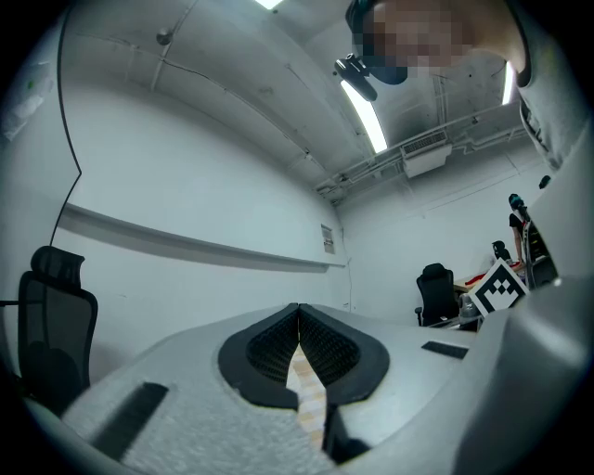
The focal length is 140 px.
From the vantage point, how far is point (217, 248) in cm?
119.9

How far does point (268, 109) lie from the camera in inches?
59.35

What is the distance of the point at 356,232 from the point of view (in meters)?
2.919

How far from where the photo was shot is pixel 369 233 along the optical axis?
2731mm

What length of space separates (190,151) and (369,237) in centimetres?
316.7

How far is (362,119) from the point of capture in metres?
1.282

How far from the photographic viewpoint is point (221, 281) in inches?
44.71

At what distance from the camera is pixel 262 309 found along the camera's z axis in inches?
51.51

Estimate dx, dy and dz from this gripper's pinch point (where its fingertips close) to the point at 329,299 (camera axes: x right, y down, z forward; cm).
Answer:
(53.8, 104.8, 216.7)

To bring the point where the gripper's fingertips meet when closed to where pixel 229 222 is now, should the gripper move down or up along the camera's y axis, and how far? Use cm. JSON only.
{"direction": "up", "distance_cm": 18.3}

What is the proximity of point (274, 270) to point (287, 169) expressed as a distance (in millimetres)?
1647

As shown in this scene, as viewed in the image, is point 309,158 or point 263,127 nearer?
point 263,127

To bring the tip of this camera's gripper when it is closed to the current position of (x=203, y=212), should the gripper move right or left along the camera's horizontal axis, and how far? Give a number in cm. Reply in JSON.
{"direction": "left", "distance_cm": 81.5}

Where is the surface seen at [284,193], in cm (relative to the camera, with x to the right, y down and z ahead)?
(-19.3, -62.9, 201.1)

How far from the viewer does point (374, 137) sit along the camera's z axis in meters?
1.498

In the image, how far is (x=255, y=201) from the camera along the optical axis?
155.4 centimetres

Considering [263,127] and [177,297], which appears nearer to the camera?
[177,297]

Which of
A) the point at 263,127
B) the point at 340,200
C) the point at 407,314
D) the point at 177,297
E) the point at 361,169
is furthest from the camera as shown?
the point at 340,200

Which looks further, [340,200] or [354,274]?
[340,200]

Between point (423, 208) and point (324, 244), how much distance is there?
206.4 centimetres

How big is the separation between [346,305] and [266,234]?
2.211 metres

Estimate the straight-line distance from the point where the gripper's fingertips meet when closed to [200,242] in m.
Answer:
1.229

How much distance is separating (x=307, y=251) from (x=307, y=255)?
0.187 ft

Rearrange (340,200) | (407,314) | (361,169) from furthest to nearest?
(340,200), (361,169), (407,314)

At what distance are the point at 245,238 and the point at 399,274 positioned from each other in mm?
2629

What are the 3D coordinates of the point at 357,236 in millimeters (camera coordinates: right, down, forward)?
(1305, 4, 2894)

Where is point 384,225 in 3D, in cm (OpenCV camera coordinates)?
(175.5, -20.2, 255.5)
